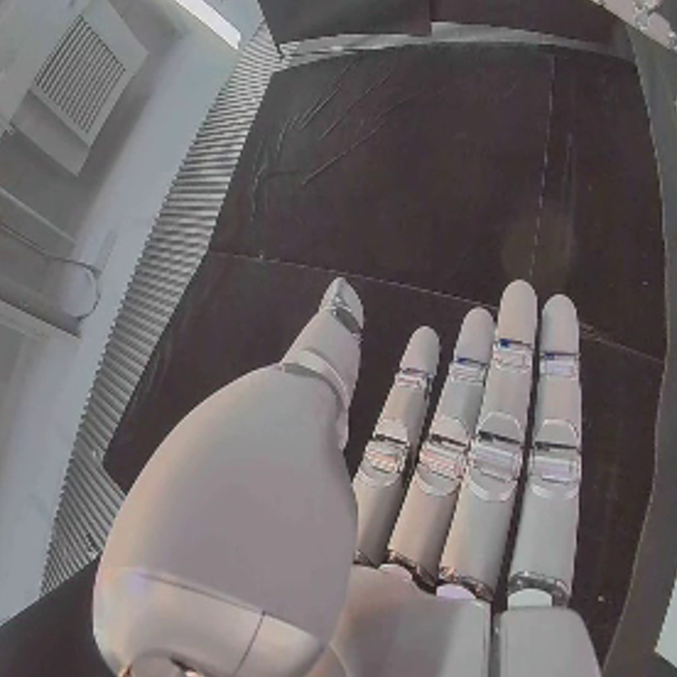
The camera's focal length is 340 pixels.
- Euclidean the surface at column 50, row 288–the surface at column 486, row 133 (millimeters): 2216
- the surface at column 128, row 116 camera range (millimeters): 1722
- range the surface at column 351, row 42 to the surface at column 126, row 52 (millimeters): 1498
